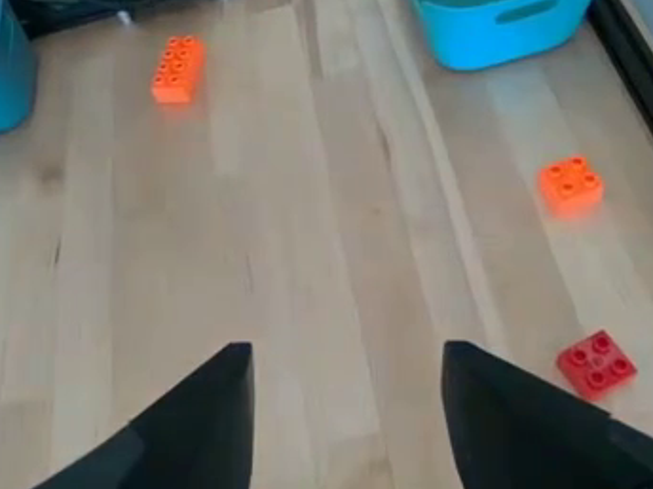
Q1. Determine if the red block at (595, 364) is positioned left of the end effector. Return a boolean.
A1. False

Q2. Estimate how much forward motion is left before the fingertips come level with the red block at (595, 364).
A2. Approx. 23.7 centimeters

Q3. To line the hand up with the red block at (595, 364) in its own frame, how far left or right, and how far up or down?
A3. 17.2 centimeters right and 13.3 centimeters down

